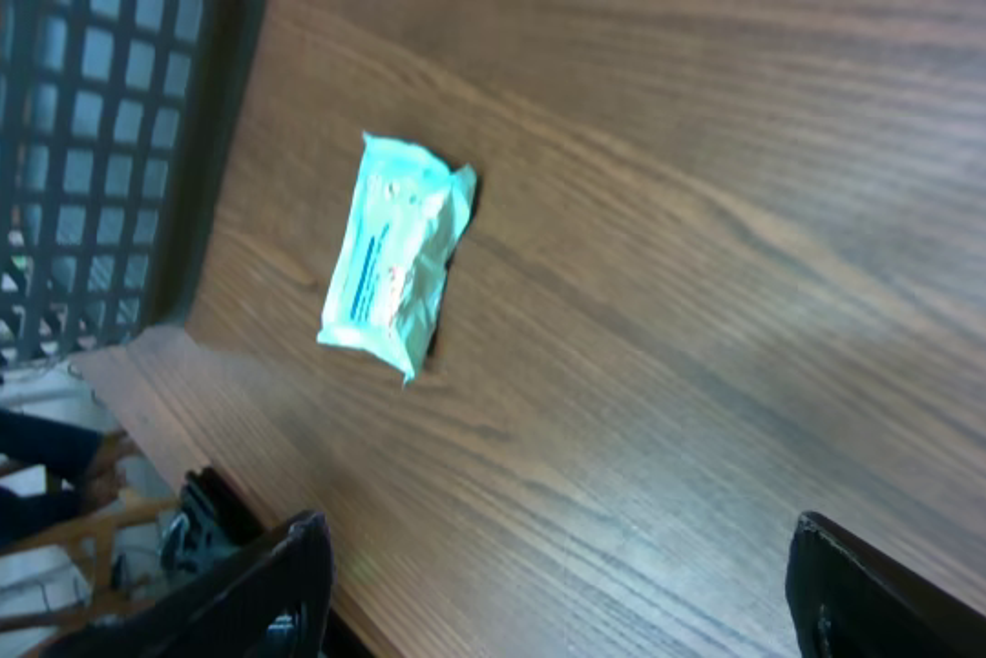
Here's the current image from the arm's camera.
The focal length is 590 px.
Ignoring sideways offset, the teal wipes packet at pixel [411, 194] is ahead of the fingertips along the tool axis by 24 centimeters.
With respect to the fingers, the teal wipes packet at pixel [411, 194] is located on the left.
